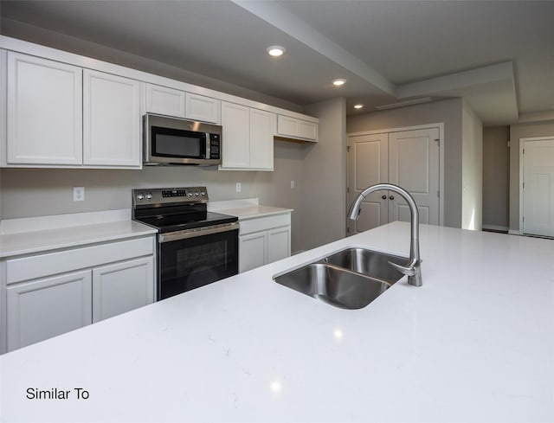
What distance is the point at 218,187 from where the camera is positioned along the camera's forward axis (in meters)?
3.35

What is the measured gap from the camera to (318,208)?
4281 millimetres

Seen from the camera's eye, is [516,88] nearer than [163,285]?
No

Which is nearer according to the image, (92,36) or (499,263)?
(499,263)

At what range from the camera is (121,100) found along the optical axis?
2.22 metres

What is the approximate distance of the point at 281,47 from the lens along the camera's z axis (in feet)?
8.11

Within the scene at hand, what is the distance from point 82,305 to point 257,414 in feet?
5.77

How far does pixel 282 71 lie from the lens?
9.95 feet

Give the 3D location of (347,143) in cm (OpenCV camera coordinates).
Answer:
(126, -122, 521)

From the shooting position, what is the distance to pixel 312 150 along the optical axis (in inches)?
168

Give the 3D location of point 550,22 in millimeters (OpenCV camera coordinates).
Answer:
(2182, -1515, 2334)

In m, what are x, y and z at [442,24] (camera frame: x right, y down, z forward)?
(1.36, -1.53, 2.40)

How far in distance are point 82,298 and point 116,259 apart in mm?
289

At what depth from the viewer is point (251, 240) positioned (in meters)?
2.89

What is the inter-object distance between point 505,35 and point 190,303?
11.1ft

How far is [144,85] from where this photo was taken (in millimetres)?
2346

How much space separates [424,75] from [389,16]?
1612mm

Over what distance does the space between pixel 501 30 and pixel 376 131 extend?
236 cm

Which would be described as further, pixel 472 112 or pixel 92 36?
pixel 472 112

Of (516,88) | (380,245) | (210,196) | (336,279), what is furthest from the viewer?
(516,88)

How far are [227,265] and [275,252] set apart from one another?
28.8 inches

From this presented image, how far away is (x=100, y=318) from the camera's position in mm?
1896

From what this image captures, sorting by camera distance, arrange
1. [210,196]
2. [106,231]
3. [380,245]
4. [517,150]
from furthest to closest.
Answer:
[517,150], [210,196], [106,231], [380,245]
